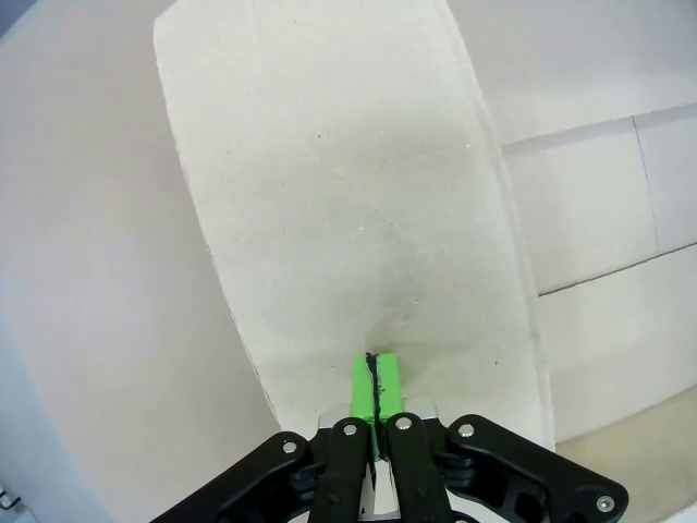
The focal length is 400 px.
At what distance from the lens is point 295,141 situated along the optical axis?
0.498ft

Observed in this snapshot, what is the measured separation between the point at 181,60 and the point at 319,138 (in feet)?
0.26

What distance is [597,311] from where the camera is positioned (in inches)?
8.83

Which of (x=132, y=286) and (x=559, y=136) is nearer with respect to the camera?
(x=559, y=136)

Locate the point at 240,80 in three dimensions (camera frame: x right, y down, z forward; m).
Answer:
(-0.045, -0.080, 0.151)

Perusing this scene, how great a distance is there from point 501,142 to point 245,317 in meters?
0.17

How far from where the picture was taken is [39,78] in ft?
0.82

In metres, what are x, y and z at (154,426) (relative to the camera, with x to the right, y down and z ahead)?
(-0.171, 0.141, 0.303)

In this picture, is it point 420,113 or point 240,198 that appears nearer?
point 420,113

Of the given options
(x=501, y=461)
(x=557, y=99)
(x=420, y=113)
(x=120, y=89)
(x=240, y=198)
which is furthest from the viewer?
(x=120, y=89)

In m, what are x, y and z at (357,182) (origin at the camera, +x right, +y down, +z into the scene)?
(0.004, -0.033, 0.151)

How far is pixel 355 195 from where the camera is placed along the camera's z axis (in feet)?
0.50

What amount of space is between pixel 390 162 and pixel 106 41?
10.31 inches

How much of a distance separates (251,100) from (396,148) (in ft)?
0.21

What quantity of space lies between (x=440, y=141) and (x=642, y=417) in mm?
269

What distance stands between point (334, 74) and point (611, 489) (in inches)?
6.42

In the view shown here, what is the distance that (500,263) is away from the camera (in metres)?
0.15

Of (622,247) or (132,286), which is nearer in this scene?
(622,247)

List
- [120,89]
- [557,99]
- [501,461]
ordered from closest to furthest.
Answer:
1. [501,461]
2. [557,99]
3. [120,89]

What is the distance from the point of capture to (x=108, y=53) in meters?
0.23

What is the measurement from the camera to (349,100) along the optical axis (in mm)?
144

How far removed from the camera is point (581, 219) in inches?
8.45

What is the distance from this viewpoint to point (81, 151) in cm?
25.6
